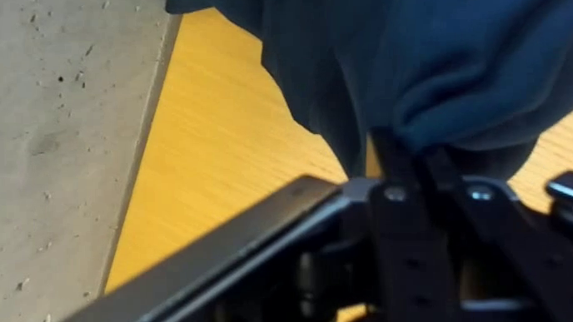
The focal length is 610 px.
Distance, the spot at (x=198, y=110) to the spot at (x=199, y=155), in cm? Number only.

3.4

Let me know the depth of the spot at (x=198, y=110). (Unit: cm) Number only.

41.3

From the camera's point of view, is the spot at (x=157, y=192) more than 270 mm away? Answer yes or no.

yes

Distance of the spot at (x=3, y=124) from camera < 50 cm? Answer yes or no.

yes

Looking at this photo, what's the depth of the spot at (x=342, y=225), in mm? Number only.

123

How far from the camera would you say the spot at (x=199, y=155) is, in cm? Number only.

42.8

